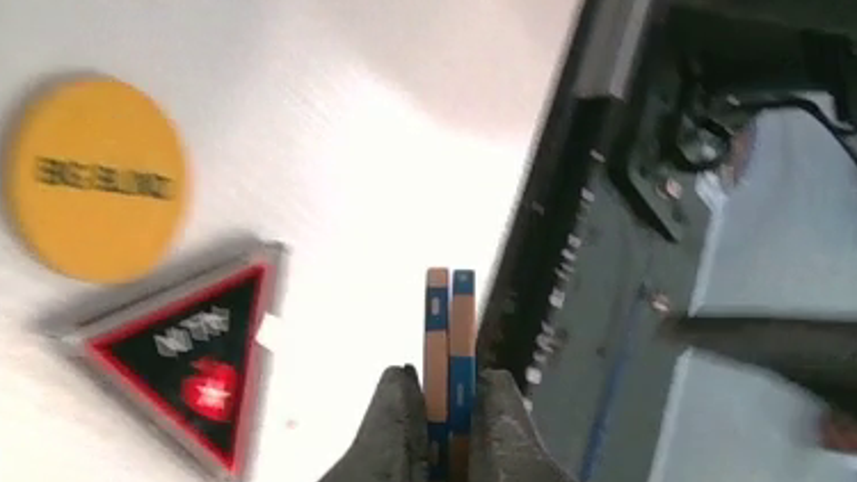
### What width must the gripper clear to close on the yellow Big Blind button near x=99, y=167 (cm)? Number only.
4.5

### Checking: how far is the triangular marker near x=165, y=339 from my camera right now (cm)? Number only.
24.3

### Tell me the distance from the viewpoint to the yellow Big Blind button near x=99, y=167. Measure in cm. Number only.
22.9

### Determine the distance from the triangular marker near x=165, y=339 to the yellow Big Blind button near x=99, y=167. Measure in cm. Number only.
4.5

